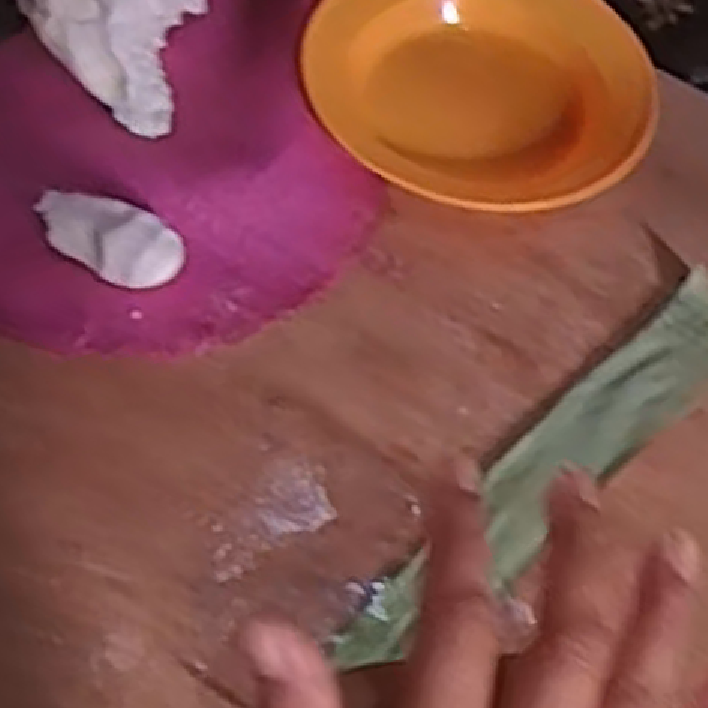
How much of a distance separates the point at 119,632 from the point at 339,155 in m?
0.318

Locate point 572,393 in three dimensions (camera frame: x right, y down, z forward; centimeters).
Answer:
(12.5, 2.3, 66.4)

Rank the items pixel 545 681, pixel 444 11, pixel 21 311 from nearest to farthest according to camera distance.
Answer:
1. pixel 545 681
2. pixel 21 311
3. pixel 444 11

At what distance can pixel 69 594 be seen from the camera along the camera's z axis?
1.894 feet

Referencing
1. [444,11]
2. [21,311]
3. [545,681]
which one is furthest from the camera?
[444,11]

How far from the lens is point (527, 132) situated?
79.1 centimetres

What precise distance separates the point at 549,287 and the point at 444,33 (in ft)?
0.673

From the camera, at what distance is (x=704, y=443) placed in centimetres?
65.3

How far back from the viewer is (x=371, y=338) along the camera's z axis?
2.196 feet

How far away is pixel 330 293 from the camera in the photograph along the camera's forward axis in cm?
68.0

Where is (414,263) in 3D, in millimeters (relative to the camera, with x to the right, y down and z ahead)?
(37, -54, 702)

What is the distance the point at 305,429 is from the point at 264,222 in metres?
0.139

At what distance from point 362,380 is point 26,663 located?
232 mm

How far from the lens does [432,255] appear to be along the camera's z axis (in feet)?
2.307

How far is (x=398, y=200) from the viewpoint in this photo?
715 millimetres

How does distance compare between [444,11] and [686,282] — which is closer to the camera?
[686,282]

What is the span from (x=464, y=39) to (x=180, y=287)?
277mm

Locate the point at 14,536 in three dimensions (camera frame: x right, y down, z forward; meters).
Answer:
(-0.174, 0.094, 0.593)

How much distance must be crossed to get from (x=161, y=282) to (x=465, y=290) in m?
0.180

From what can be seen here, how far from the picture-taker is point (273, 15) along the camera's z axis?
31.05 inches

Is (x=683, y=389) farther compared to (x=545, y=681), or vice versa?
(x=683, y=389)

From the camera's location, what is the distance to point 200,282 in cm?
67.1
